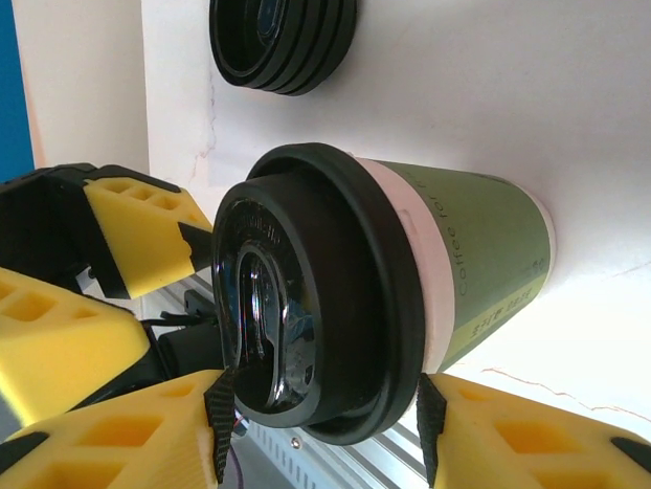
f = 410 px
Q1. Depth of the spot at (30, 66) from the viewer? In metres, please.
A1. about 0.514 m

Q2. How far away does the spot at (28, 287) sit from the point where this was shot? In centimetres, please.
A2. about 11.6 cm

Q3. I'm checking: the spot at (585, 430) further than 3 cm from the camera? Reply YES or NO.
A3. YES

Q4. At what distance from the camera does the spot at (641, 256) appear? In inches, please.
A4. about 6.0 in

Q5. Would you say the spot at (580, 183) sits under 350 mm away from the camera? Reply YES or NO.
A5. YES

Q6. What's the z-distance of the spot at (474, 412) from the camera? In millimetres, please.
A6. about 71 mm

